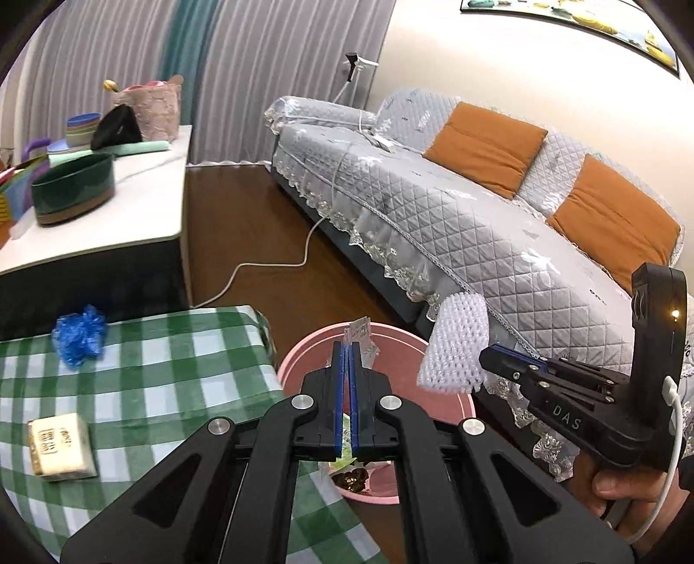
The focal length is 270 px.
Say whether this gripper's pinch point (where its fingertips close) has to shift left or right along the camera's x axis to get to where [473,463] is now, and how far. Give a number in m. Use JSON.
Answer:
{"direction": "right", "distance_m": 0.032}

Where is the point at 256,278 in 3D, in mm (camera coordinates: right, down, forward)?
(-289, -15, 823)

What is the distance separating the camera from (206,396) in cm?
19.9

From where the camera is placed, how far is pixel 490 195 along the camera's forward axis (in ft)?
2.67

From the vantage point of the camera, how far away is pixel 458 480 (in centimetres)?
5.6

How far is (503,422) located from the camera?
1.612 feet

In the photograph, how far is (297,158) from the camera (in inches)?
45.89

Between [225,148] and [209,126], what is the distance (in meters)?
0.24

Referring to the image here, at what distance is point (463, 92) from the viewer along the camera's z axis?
1145 millimetres

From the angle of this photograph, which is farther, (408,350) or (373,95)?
(373,95)

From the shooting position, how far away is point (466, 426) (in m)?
0.06

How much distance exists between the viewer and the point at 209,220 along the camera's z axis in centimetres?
106.2

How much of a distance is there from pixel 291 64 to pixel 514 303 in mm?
2154

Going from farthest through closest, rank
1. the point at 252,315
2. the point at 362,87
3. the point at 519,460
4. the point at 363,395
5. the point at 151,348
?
1. the point at 362,87
2. the point at 252,315
3. the point at 151,348
4. the point at 363,395
5. the point at 519,460

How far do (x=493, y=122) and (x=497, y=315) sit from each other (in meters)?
0.96

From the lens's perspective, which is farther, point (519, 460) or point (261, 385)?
point (261, 385)

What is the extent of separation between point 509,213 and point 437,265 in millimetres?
306

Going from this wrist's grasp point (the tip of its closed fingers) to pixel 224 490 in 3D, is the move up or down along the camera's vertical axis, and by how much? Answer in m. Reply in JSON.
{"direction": "down", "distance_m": 0.018}

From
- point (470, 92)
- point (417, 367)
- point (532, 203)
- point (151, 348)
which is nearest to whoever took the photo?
point (151, 348)

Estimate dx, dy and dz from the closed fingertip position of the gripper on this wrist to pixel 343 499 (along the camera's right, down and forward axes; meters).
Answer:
(-0.003, 0.134, 0.028)

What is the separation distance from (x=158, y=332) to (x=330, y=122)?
5.303 feet

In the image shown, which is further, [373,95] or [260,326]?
[373,95]

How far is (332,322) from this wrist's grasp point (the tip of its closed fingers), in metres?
0.62

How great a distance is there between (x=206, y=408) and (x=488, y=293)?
517 millimetres

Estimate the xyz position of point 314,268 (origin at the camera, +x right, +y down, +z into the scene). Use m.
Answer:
(-0.116, -0.050, 0.937)

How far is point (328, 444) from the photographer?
0.06 meters

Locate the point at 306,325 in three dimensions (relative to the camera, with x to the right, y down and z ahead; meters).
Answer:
(-0.110, 0.116, 0.717)
